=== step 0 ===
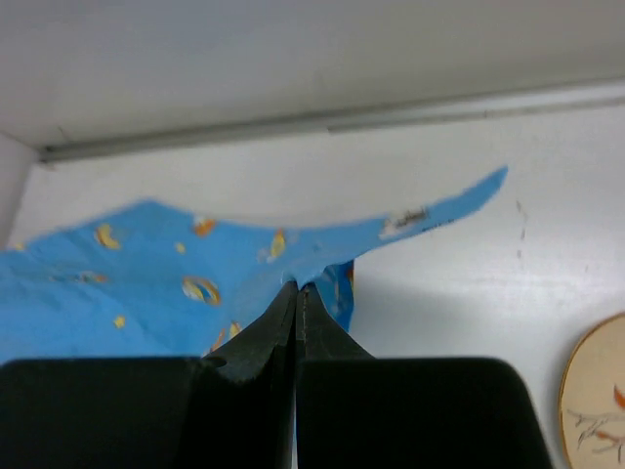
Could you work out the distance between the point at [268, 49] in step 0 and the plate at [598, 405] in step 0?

48.7 centimeters

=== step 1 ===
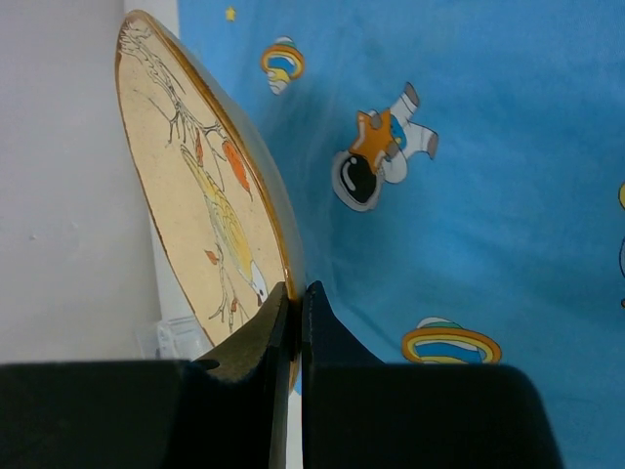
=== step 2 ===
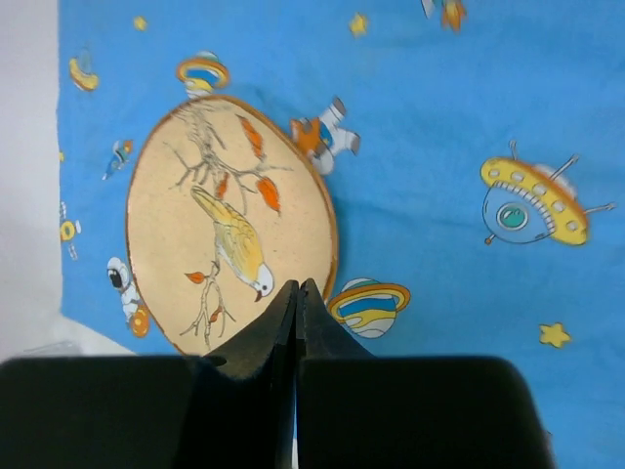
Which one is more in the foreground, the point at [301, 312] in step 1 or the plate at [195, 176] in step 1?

the point at [301, 312] in step 1

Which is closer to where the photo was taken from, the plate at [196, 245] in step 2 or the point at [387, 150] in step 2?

the point at [387, 150] in step 2

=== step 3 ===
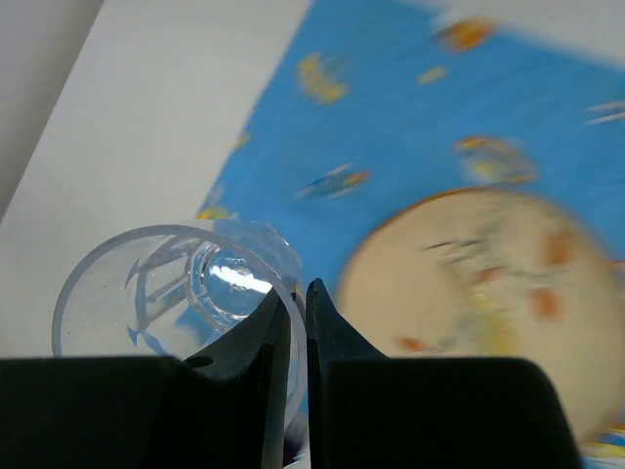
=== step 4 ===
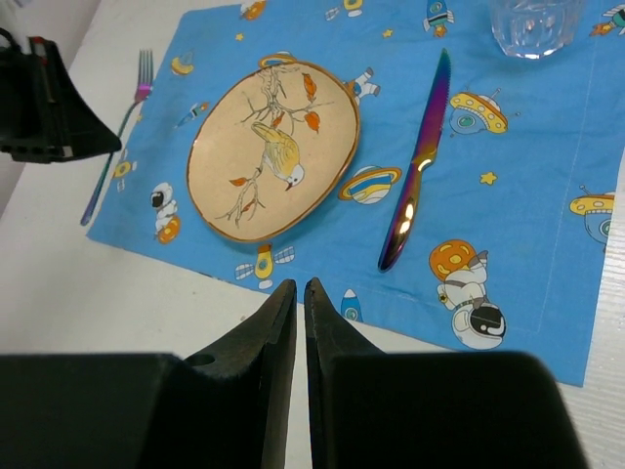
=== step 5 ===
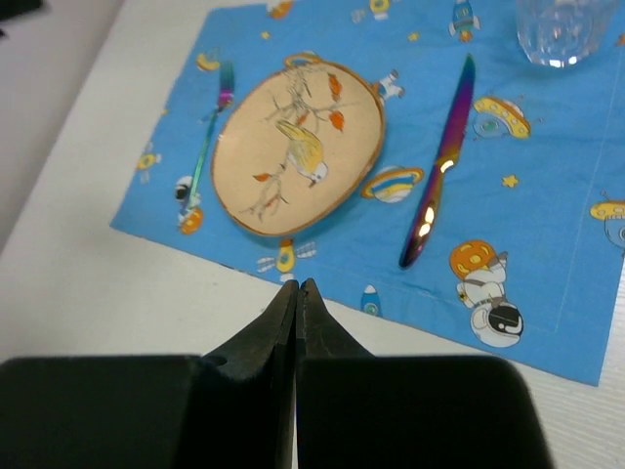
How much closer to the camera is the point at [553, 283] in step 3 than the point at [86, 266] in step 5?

25.5 centimeters

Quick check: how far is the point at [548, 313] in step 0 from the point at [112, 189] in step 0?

66.4 centimeters

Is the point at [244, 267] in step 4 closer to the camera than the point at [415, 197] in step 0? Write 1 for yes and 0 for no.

1

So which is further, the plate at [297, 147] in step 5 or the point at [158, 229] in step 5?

the point at [158, 229] in step 5

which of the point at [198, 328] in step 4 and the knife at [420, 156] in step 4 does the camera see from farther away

the point at [198, 328] in step 4

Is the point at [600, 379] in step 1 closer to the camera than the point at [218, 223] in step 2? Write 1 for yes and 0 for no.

1

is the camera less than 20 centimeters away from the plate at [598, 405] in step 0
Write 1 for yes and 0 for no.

0

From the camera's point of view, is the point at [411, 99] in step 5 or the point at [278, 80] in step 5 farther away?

the point at [278, 80] in step 5

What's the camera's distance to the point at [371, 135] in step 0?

52.0 centimeters

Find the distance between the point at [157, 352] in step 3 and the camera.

21.3 centimeters

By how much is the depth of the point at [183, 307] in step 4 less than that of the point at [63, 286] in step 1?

26.3 centimeters

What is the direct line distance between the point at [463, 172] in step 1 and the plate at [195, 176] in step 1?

13.8 centimeters

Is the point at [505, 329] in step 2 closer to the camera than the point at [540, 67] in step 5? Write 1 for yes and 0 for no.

1

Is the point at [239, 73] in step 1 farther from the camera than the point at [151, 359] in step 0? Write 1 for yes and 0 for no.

1

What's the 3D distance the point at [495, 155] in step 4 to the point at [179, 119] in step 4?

38.4 centimeters

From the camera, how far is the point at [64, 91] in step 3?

44.5 centimeters

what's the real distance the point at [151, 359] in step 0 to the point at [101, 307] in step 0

55.0 centimeters

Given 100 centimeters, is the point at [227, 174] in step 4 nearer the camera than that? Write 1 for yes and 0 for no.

1

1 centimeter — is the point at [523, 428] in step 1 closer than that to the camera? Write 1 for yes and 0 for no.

0

